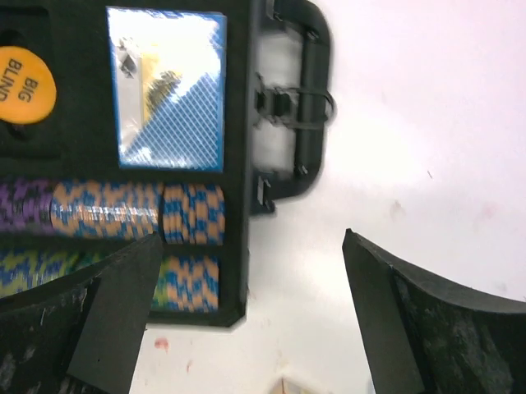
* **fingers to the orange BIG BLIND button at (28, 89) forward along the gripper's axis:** 0.11 m
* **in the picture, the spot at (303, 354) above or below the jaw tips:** below
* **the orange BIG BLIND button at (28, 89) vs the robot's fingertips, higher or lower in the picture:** higher
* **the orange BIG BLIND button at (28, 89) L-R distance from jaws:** 0.15 m to the left
